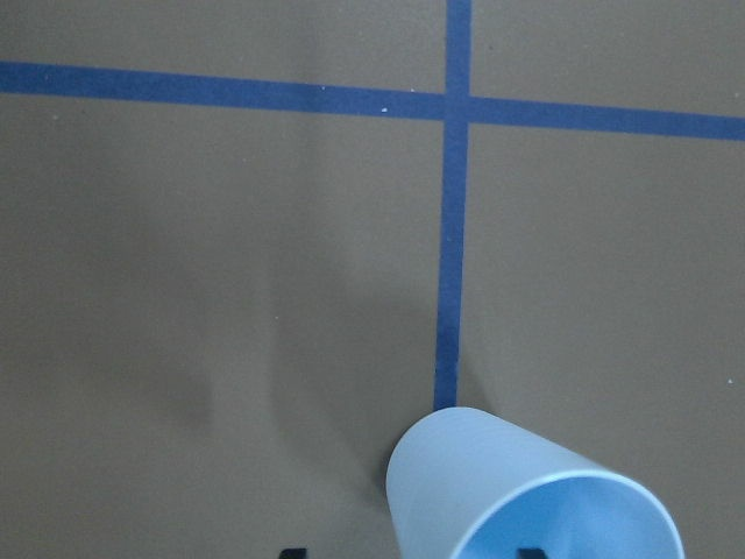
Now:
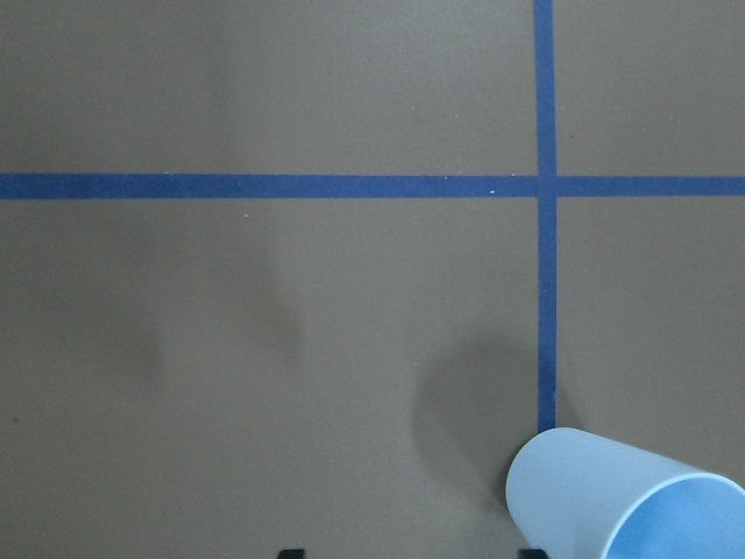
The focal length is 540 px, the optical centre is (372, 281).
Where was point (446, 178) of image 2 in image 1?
[325, 89]
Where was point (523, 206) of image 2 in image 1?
[425, 131]
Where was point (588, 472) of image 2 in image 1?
[465, 461]
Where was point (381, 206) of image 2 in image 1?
[237, 118]
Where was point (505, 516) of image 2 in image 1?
[384, 510]
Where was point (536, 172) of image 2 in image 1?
[442, 90]
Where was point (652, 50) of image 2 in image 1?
out of view
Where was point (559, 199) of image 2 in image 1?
[471, 126]
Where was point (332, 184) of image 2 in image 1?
[172, 85]
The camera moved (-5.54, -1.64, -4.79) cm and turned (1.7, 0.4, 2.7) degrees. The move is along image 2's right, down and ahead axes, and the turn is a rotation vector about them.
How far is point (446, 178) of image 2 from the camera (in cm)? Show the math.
Match in image 1: (325, 89)
Lens distortion: small
Without the rotation = (325, 89) rotated by (-1.7, -0.4, -2.7) degrees = (313, 109)
Shift in x = 313 − 446 = -133 px
Pixels from centre = 313 − 372 = -59 px
Depth = (focal length × move right − pixels from centre × move ahead) / shift = (540 × (-5.54) − (-59) × (-4.79)) / (-133) = (-2991.6 − 282.61) / (-133) = -3274.21 / (-133) = 24.6 cm
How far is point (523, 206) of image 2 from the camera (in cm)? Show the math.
Match in image 1: (425, 131)
Lens distortion: small
Without the rotation = (425, 131) rotated by (-1.7, -0.4, -2.7) degrees = (414, 146)
Shift in x = 414 − 523 = -109 px
Pixels from centre = 414 − 372 = 42 px
Depth = (focal length × move right − pixels from centre × move ahead) / shift = (540 × (-5.54) − 42 × (-4.79)) / (-109) = (-2991.6 − (-201.18)) / (-109) = -2790.42 / (-109) = 25.6 cm
